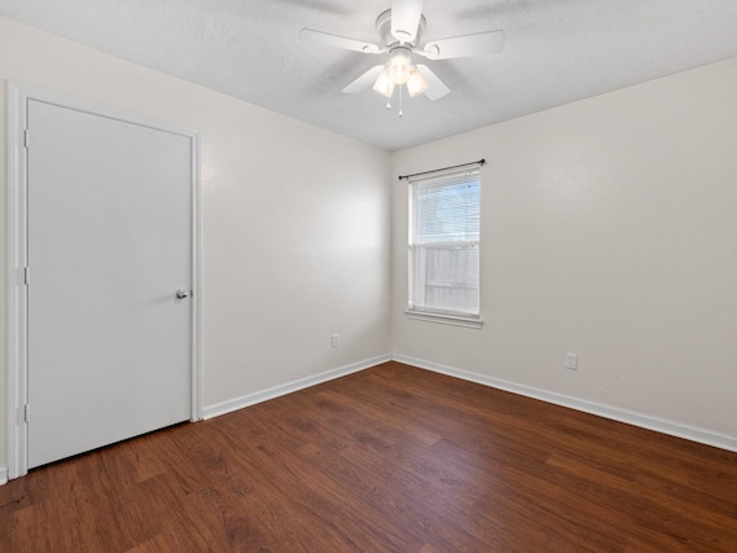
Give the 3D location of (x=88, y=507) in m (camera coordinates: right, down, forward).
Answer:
(-1.34, 1.11, 1.73)

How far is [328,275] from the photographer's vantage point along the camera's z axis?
3.48 meters

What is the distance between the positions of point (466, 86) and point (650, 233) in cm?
166

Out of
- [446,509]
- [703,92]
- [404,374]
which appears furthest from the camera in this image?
[404,374]

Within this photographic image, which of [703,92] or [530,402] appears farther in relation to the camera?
[530,402]

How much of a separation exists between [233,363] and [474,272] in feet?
7.59

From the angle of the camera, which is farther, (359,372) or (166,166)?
(359,372)

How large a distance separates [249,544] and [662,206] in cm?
310

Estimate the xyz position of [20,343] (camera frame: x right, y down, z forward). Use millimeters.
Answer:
(-1889, 366, 1978)

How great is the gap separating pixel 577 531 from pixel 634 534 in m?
0.24

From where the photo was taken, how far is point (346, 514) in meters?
1.65

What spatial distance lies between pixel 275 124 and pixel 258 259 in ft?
3.82

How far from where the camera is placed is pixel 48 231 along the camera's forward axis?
204 cm

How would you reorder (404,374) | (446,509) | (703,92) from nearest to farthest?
(446,509), (703,92), (404,374)

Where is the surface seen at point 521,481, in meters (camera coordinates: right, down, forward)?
(0.83, 1.10, 1.85)

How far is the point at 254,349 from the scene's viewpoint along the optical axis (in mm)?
2949

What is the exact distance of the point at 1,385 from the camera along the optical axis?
194 centimetres

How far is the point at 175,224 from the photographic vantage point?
2.50 meters

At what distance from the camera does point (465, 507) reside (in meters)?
1.68

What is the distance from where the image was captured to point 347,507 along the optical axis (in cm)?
170

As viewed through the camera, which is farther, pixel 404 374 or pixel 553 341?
pixel 404 374

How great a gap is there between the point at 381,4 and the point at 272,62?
865 millimetres

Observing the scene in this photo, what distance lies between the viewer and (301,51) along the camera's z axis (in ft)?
6.97
